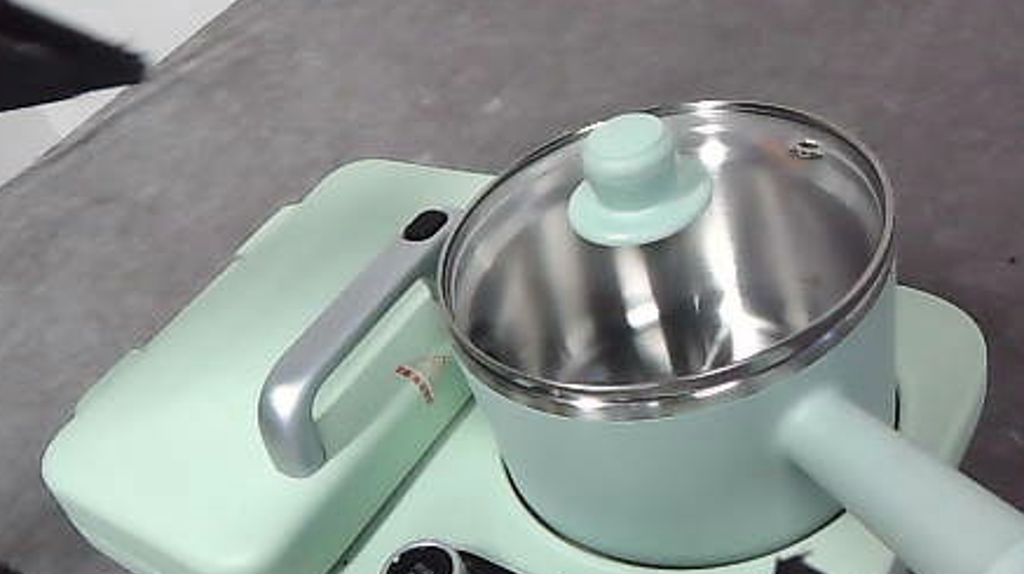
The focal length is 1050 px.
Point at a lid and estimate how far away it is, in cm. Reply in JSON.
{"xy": [676, 254], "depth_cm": 36.0}
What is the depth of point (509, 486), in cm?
42.6
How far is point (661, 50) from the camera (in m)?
0.73
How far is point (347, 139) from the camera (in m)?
0.79
